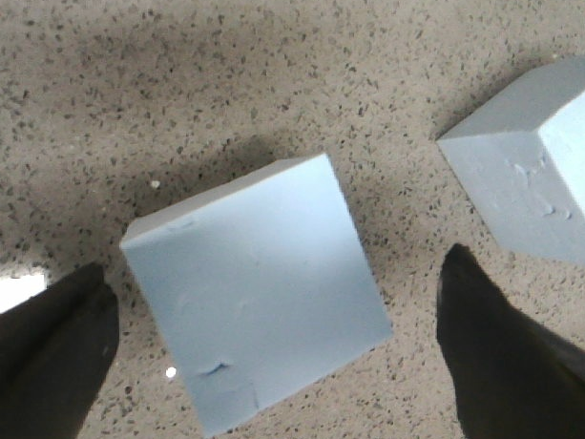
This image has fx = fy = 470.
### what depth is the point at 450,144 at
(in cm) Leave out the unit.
19.7

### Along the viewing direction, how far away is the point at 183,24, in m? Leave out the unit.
0.174

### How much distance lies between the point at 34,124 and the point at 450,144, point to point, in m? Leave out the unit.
0.161

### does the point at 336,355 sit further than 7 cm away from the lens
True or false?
True

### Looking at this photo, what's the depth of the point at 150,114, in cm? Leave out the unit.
17.4

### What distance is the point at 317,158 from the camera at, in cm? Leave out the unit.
13.1

